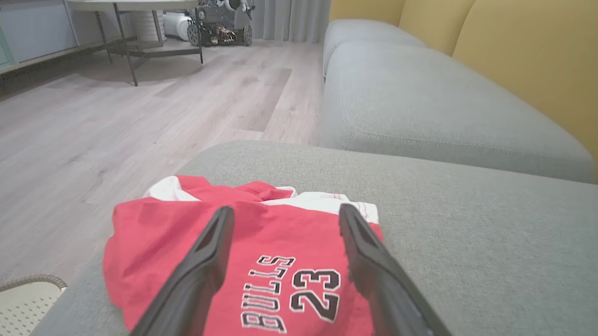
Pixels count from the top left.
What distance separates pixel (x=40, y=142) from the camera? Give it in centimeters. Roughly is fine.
I'd say 105cm.
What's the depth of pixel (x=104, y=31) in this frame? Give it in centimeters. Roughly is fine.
Looks like 210cm.
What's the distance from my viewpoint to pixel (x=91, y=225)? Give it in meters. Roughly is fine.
I'd say 0.71m.
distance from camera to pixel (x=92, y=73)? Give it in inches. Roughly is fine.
Somewhere near 74in.
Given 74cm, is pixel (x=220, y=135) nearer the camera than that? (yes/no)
No
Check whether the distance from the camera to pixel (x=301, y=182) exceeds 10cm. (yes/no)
Yes
